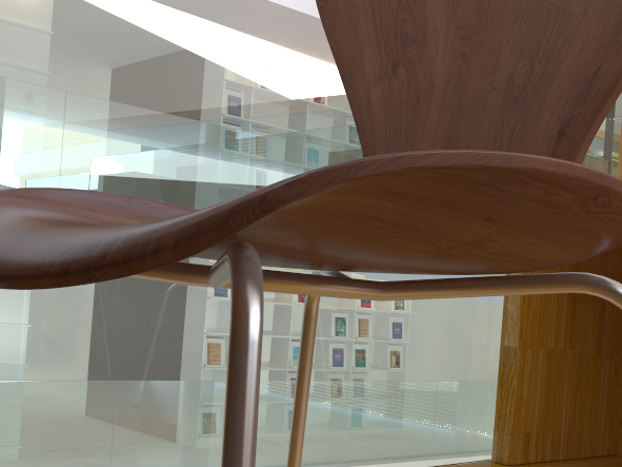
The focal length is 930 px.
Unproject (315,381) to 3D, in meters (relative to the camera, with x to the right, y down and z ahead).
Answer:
(0.01, 0.27, 1.70)

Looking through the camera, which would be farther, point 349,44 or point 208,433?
point 208,433

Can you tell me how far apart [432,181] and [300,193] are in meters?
0.06

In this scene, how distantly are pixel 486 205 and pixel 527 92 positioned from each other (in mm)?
247

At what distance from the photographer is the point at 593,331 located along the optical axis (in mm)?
2277

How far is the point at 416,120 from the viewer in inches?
26.9

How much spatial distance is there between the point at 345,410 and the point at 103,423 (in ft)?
1.77

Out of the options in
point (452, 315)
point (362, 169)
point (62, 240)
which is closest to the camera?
point (362, 169)

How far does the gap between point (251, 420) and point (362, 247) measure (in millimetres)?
132

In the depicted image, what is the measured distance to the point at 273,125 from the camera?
1.62 metres

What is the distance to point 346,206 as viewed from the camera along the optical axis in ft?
1.22

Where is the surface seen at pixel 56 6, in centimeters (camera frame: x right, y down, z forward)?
(-35, -31, 132)

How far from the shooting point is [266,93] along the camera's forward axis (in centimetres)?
161

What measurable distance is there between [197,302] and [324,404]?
0.36 metres

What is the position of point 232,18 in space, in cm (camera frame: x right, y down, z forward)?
(-69, -188, 836)

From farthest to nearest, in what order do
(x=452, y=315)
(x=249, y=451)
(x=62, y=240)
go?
1. (x=452, y=315)
2. (x=62, y=240)
3. (x=249, y=451)

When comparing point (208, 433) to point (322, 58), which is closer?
point (208, 433)

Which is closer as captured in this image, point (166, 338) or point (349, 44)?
point (349, 44)

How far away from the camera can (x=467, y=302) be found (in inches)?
80.3

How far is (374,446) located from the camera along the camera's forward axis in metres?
1.82

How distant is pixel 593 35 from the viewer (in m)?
0.58

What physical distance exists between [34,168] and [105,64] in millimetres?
194

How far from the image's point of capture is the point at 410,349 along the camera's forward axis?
1899 mm
